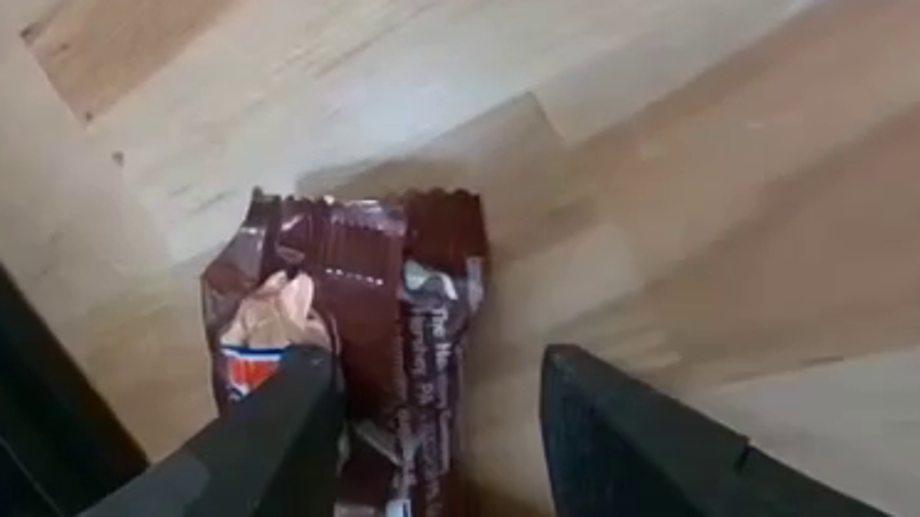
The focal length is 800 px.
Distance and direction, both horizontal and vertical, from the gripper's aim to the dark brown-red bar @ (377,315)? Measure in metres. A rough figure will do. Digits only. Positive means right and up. [-0.01, 0.01]
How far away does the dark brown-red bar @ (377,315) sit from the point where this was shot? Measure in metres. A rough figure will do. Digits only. 0.10
